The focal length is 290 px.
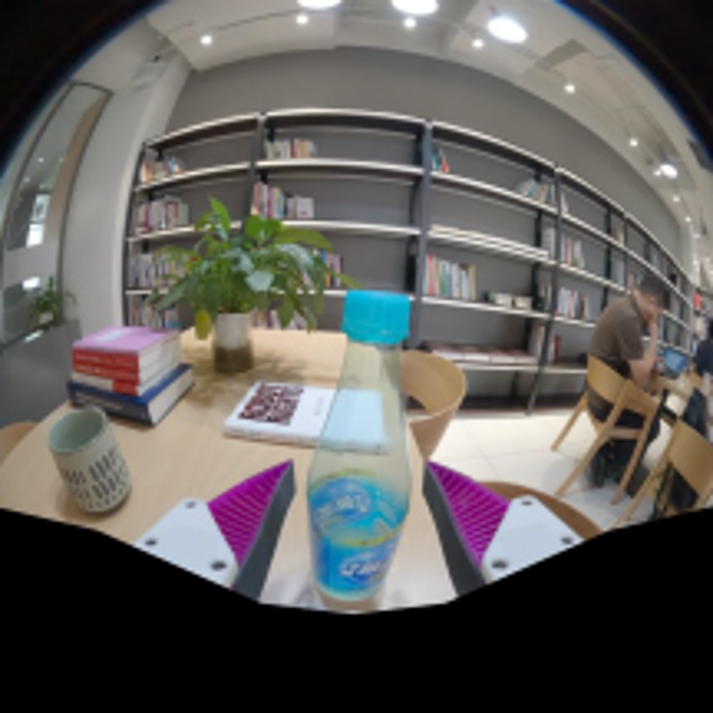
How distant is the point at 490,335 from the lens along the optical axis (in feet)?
7.09

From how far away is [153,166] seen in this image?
4.737 feet

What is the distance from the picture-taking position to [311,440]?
0.38 meters

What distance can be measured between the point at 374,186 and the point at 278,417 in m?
1.89

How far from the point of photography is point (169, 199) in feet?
5.11

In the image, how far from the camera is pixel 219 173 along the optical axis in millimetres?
1502

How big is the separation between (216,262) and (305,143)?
5.454 feet

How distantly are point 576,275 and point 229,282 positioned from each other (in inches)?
107.44

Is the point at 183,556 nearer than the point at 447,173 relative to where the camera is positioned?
Yes

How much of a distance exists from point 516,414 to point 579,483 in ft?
3.12

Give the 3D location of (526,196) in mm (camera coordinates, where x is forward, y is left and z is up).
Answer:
(1609, -1268, 1183)

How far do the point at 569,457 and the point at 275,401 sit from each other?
6.216 feet

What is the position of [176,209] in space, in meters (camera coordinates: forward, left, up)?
(1.585, 1.310, 1.065)

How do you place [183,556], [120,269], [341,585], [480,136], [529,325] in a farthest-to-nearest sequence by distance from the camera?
[529,325]
[120,269]
[480,136]
[341,585]
[183,556]

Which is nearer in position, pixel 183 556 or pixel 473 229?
pixel 183 556

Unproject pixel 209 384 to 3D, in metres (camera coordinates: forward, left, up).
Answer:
(0.536, 0.301, -0.058)

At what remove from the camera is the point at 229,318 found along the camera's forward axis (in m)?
0.56

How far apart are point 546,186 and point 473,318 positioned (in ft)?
4.28

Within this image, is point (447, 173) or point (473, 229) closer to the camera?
point (447, 173)

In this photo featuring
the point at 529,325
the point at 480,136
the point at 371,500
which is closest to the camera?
the point at 371,500

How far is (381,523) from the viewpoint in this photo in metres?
0.14

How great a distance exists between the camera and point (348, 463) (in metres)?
0.13

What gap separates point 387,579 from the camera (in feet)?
0.63
